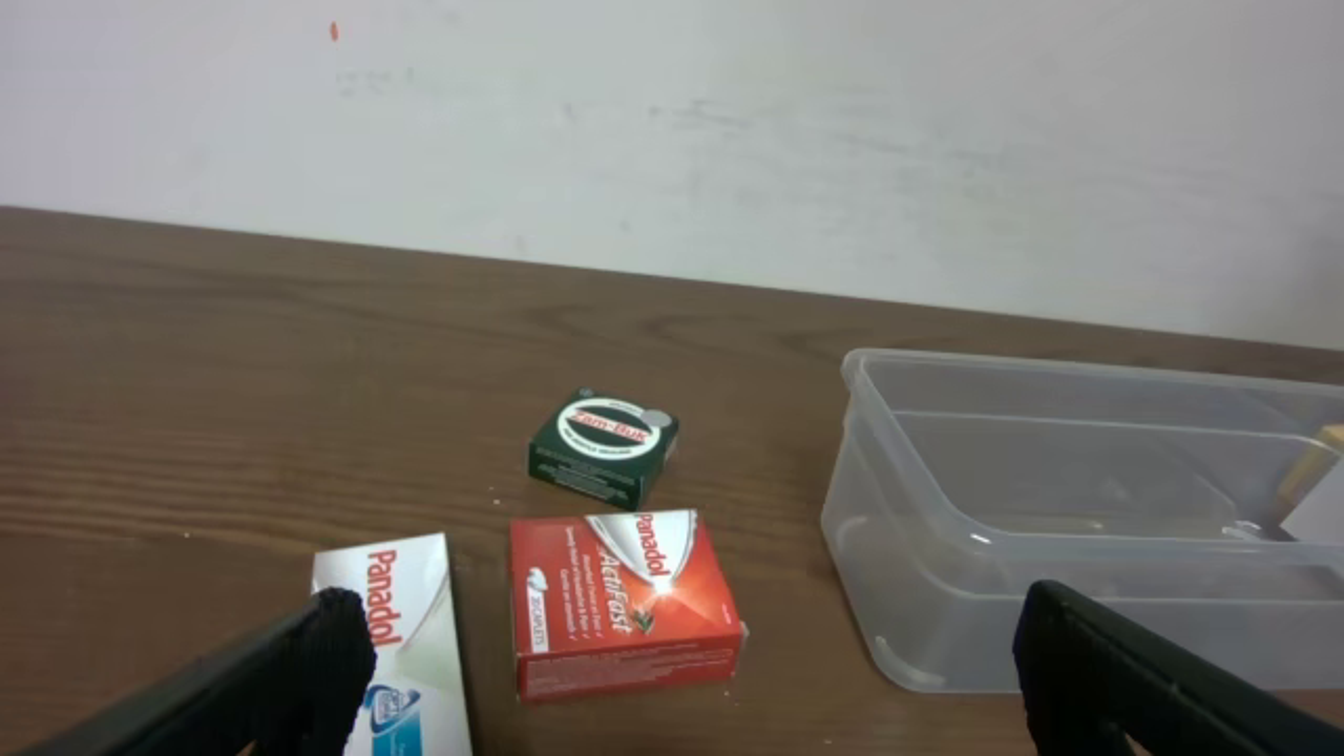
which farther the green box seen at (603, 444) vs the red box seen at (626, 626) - The green box.
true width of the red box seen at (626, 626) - 85 millimeters.
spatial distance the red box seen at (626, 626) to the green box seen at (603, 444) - 119 millimeters.
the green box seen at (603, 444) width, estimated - 67 millimeters.
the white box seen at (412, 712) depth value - 221 millimeters.
